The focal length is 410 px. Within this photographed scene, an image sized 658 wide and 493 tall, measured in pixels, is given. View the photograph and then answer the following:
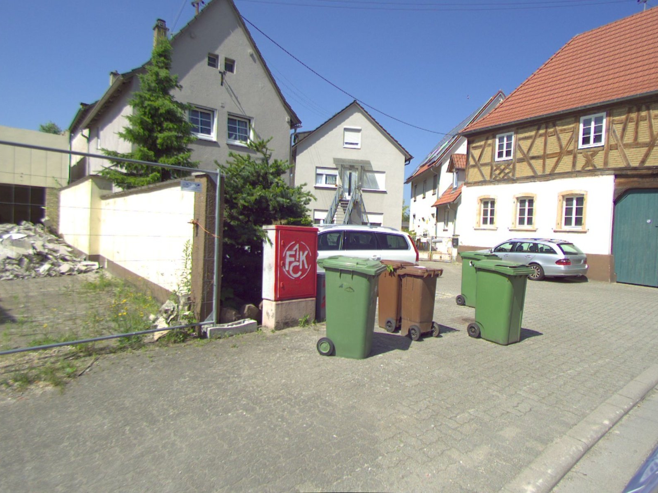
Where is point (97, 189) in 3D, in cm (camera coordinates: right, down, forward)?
(-637, -153, 1151)

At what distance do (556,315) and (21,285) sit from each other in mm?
10180

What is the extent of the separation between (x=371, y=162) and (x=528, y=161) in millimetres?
10913

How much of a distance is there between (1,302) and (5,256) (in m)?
3.14

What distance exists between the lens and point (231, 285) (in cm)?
624

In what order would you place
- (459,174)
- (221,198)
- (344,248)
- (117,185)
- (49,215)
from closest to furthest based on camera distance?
(221,198), (344,248), (117,185), (49,215), (459,174)

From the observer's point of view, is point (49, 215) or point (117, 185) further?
point (49, 215)

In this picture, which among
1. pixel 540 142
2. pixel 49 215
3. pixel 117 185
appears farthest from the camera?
pixel 49 215

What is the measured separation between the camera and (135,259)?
27.0 feet

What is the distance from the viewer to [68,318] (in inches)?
224

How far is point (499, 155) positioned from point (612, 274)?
8.92 m

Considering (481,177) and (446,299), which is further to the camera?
(481,177)

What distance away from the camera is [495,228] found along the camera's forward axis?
1869cm

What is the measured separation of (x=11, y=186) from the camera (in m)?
19.8

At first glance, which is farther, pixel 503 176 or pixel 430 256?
pixel 430 256

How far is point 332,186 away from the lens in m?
26.7

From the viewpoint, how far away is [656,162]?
1338cm

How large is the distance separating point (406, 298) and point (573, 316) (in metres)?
4.06

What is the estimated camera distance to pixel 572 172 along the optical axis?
15.8 meters

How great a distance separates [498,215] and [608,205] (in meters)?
4.69

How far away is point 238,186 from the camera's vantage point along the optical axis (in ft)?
19.4

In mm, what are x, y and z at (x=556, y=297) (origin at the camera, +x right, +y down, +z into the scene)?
(5645, 1208, 9907)

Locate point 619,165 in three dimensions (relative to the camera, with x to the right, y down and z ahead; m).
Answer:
(10.49, -2.81, 14.29)
